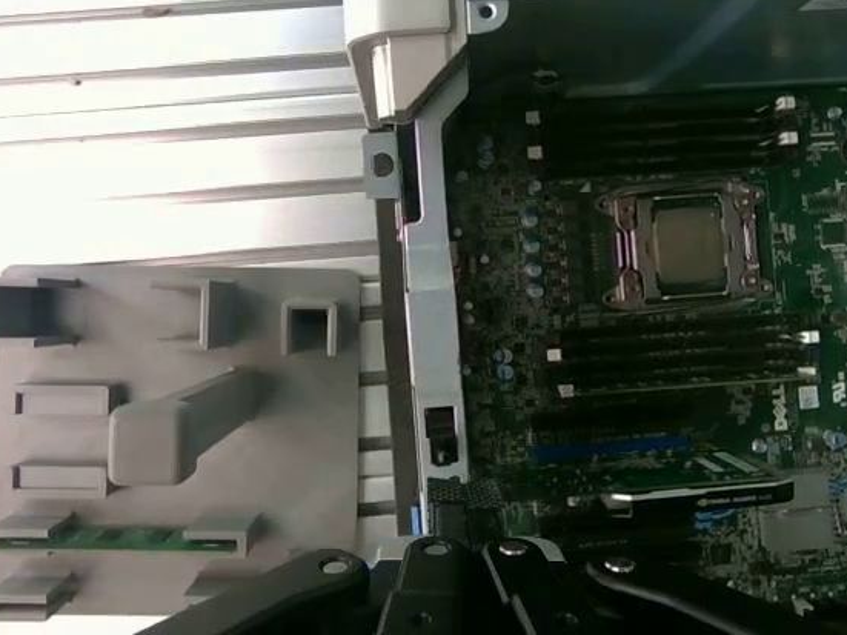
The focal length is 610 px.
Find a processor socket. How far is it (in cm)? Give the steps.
Pixel: (684, 234)
Edges: (616, 250), (756, 238)
Span in the image = √((756 - 616)² + (250 - 238)²) = 141 px
Physical span ≈ 8.4 cm
Distance from the camera = focal length × physical span / span in the image = 610 × 8.4 / 141 = 36.3 cm
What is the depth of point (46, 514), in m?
0.354
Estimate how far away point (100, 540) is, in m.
0.341
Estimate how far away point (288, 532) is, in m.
0.361
